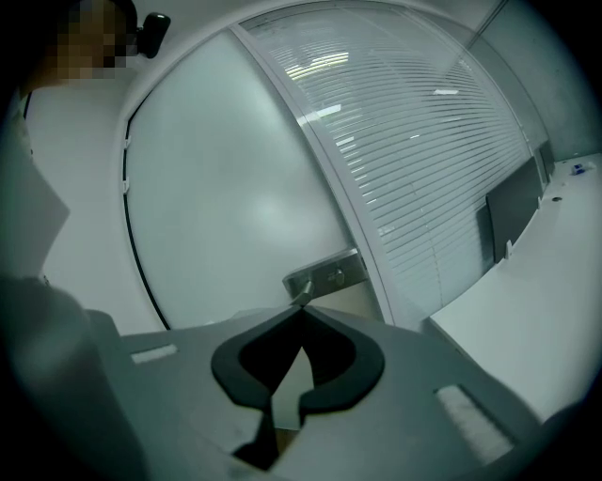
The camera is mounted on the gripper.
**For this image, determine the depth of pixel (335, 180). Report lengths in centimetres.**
29.8 cm

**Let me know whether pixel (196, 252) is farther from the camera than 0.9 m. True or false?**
False

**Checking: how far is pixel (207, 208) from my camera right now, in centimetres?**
37.0 cm

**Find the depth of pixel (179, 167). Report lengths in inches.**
14.7 in

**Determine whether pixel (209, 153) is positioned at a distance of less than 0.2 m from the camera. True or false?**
False

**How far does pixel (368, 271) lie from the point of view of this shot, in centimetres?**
30.6 cm

